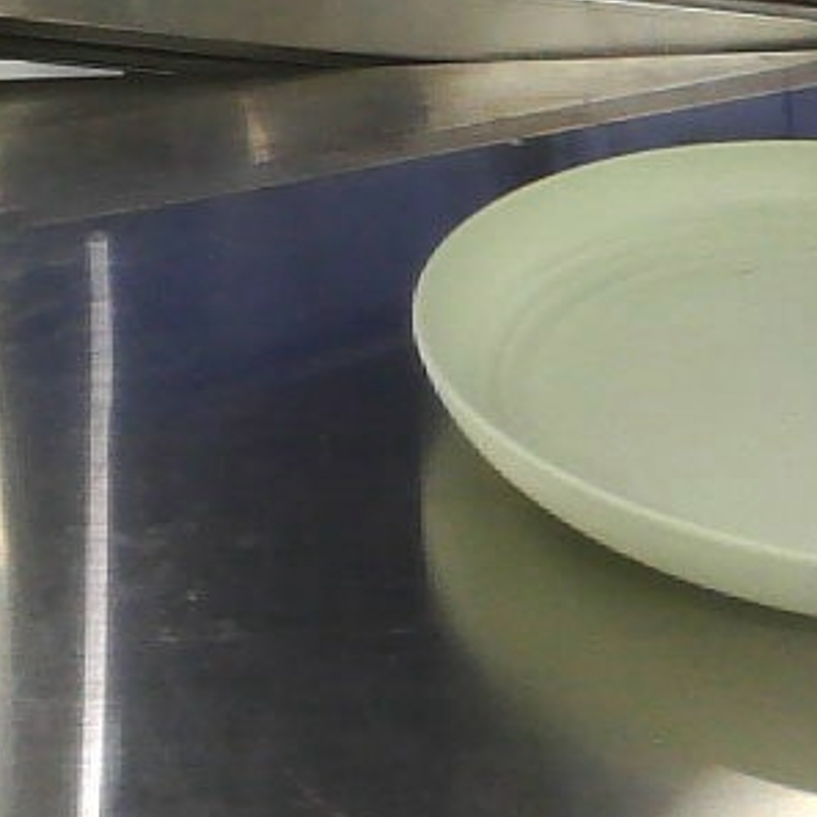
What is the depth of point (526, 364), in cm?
36.7
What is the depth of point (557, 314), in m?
0.395
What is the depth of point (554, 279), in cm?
40.7
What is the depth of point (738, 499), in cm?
30.9
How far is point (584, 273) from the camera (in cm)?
41.4
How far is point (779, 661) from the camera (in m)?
0.279
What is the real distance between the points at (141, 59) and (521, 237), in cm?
37.0
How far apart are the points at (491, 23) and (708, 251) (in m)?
0.254
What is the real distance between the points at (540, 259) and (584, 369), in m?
0.053
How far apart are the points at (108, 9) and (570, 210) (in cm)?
30.5
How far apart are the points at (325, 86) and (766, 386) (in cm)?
35.6
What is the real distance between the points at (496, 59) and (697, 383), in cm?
33.1
